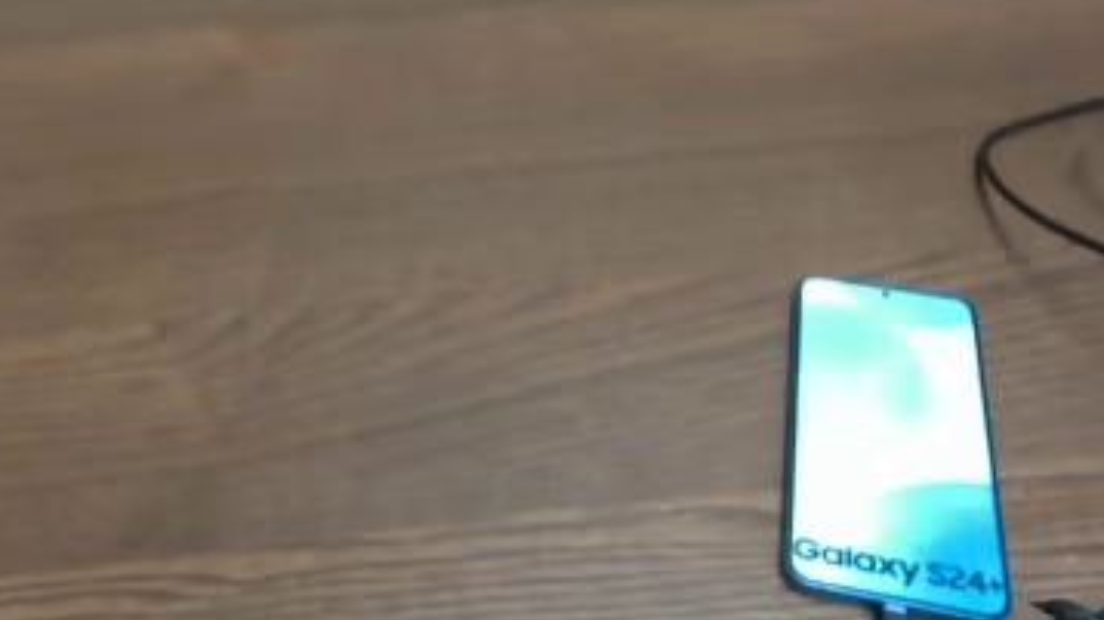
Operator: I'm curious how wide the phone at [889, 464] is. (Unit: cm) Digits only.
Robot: 7.9
